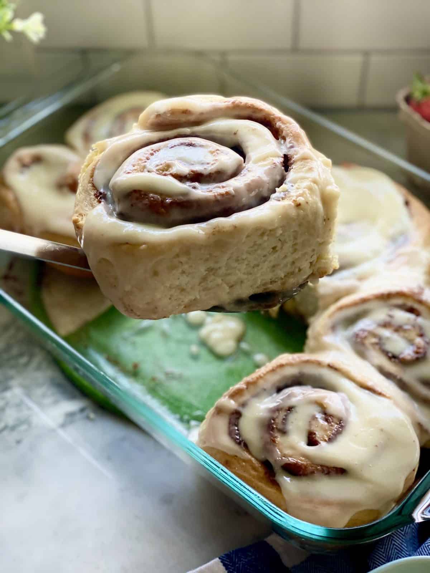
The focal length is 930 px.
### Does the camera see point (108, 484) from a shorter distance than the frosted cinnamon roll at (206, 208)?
no

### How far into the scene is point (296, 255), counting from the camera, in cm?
32.3

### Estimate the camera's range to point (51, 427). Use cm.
38.9

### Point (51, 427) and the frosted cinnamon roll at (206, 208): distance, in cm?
13.3

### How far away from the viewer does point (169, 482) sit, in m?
0.370

